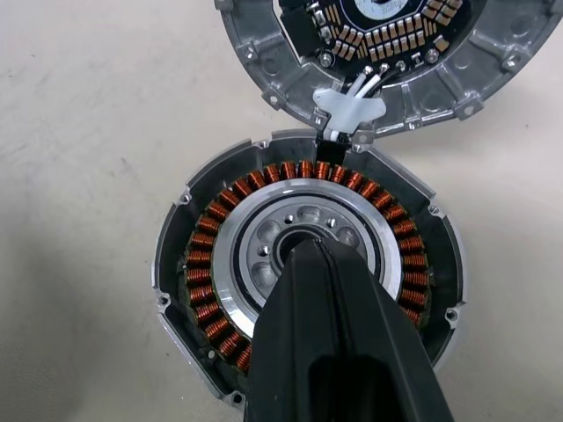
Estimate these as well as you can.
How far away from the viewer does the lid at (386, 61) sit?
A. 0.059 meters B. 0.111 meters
B
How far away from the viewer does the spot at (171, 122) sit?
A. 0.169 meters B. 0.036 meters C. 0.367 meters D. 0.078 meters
A
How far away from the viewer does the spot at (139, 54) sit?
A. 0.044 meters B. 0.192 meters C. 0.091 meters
B
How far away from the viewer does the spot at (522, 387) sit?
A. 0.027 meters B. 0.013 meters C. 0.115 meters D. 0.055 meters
C
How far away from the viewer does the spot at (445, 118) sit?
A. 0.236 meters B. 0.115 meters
B
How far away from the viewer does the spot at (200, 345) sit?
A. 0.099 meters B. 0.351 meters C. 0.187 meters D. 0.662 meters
A
